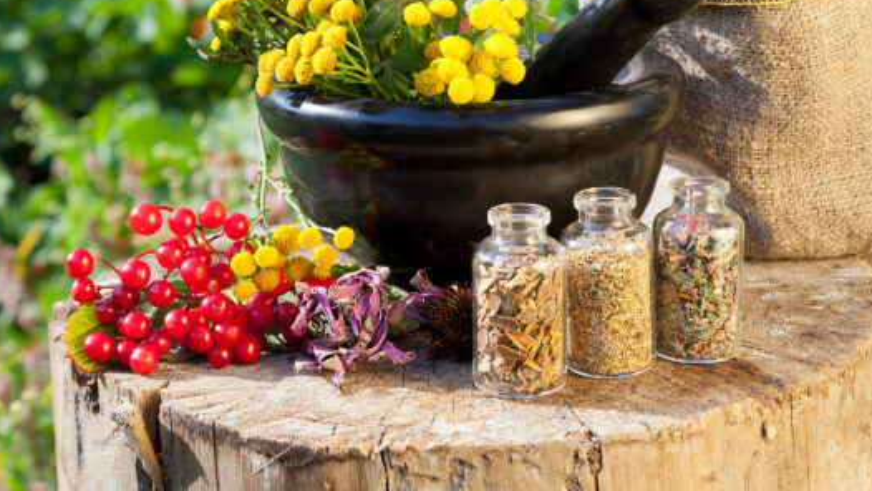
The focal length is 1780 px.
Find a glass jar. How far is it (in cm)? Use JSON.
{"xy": [519, 306], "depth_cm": 57.2}
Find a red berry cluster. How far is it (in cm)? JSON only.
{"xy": [178, 306], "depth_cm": 63.5}
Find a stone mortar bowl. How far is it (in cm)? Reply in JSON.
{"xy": [468, 160], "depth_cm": 59.8}
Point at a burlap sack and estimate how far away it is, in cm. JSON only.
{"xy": [804, 62], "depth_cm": 66.7}
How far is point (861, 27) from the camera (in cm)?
67.5
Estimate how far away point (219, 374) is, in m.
0.611
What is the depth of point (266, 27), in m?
0.649
